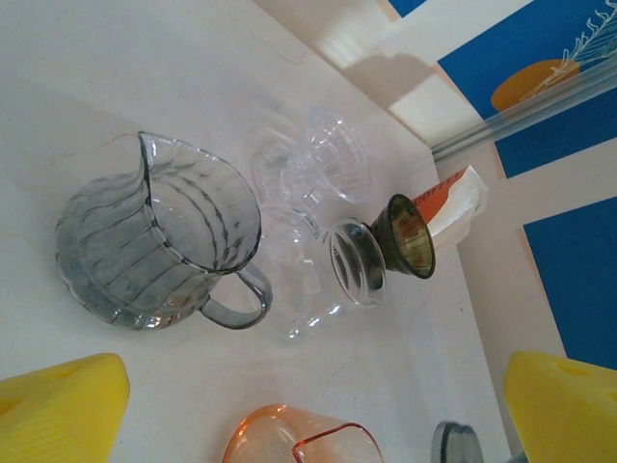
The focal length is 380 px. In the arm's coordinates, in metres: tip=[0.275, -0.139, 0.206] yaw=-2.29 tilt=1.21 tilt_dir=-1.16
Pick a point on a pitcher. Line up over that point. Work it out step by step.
Pitcher: pixel (148, 236)
Where the gripper would land: (48, 423)
Error right in the picture ≈ -0.005 m (measured parallel to the ground, though from here the point appears right of the landing spot)
Error up in the picture ≈ 0.080 m
Picture right, in the arm's axes = (cos(yaw), sin(yaw)) = (cos(-2.29), sin(-2.29)) = (-0.659, -0.752)
Picture up, in the arm's axes = (-sin(yaw), cos(yaw)) = (0.752, -0.659)
Move = error right · picture right + error up · picture up = -0.005 · (-0.659, -0.752) + 0.080 · (0.752, -0.659) = (0.063, -0.049) m
Target = tip + move = (0.275, -0.139) + (0.063, -0.049) = (0.338, -0.188) m
Length of the move = √(0.063² + (-0.049)²) = 0.080 m
Lined up already (within 0.02 m)? 0.080 ≥ 0.02, so no
